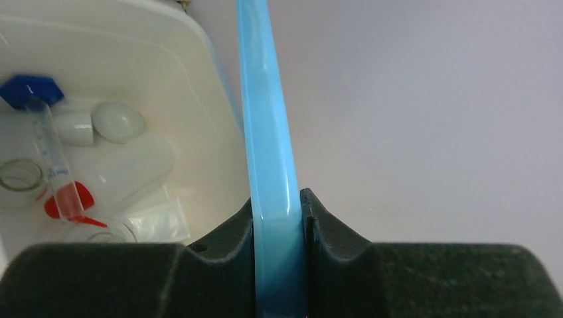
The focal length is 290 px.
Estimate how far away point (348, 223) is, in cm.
58.8
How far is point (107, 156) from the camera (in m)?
0.359
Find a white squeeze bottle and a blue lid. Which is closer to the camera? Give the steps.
White squeeze bottle: pixel (133, 165), depth ≈ 37.3 cm
Blue lid: pixel (26, 86), depth ≈ 30.5 cm
Depths: 30.5 < 37.3
Answer: blue lid
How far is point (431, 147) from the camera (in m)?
0.466
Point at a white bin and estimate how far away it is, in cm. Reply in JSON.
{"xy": [122, 50], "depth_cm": 32.5}
